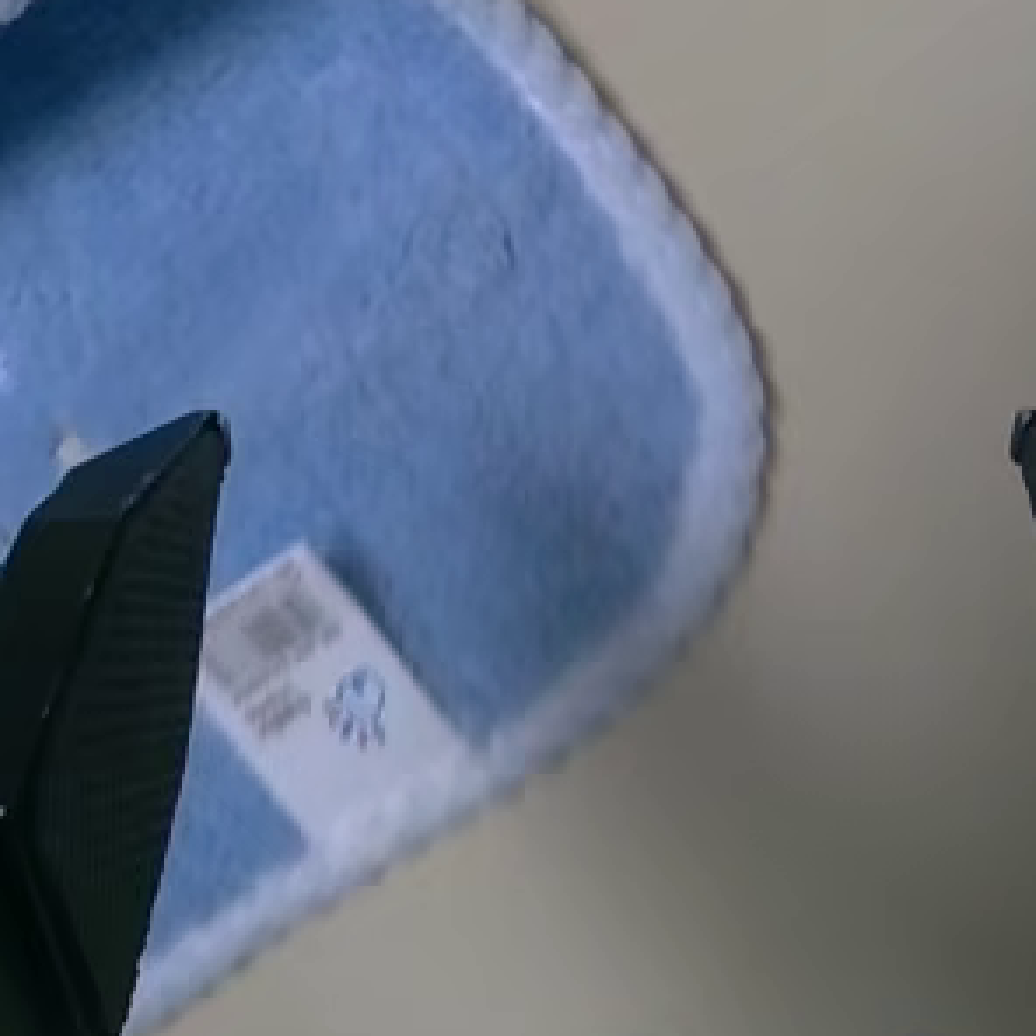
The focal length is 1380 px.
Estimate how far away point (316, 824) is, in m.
0.178
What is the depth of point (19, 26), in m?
0.188
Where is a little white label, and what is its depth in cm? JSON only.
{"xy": [302, 680], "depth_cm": 17.9}
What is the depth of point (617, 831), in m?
0.179
